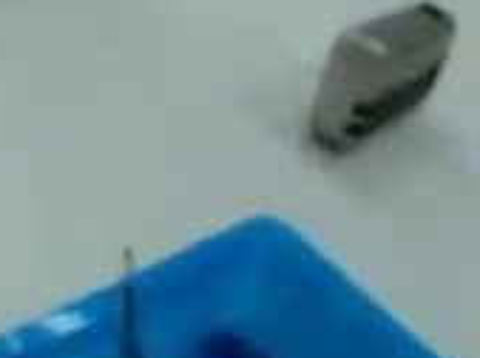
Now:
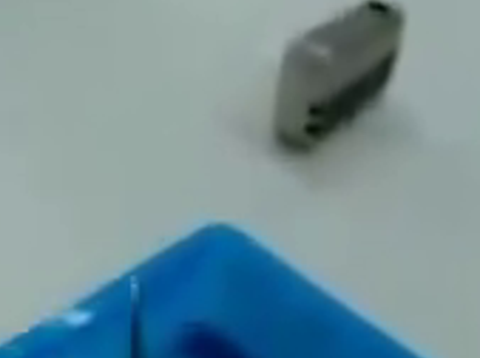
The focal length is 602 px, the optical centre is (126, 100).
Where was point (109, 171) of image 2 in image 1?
[133, 149]
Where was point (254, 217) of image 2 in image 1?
[299, 214]
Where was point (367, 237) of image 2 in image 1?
[405, 255]
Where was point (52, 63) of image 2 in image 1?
[78, 27]
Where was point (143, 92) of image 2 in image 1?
[174, 69]
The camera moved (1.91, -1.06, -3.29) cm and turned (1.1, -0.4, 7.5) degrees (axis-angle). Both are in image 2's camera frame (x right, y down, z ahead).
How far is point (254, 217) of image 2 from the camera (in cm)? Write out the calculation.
Match in image 1: (299, 214)
Lens distortion: too large to triangulate
Depth by eye ~ 30.7 cm
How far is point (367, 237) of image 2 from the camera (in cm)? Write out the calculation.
Match in image 1: (405, 255)
Lens distortion: too large to triangulate
Depth by eye ~ 29.5 cm
